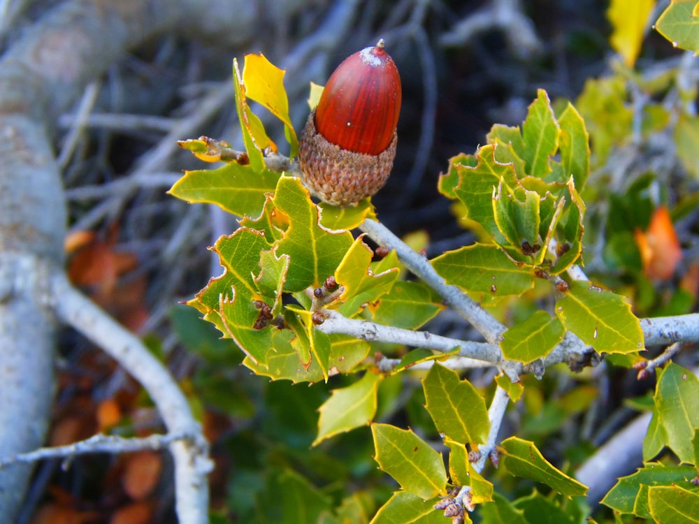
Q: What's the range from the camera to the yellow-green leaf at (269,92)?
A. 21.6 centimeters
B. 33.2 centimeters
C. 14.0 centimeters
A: C
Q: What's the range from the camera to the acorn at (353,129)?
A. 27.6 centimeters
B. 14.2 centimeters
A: B
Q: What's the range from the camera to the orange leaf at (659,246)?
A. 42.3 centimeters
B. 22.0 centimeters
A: B
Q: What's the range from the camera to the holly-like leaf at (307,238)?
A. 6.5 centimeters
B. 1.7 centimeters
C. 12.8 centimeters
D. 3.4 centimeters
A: C
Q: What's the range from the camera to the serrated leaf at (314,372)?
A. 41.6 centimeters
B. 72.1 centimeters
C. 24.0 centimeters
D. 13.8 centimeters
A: D
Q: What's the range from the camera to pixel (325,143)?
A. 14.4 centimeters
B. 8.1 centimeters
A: A
